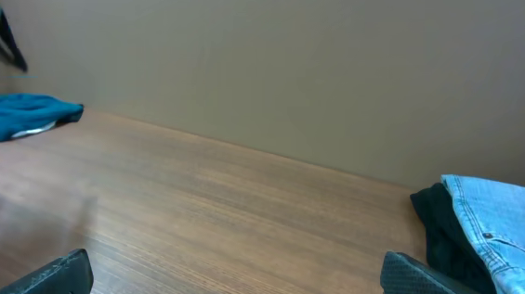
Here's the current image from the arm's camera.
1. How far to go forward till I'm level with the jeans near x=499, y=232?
20.9 cm
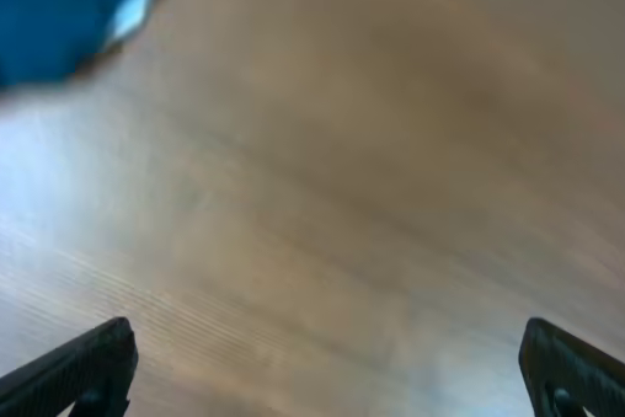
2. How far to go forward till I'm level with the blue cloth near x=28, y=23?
15.9 cm
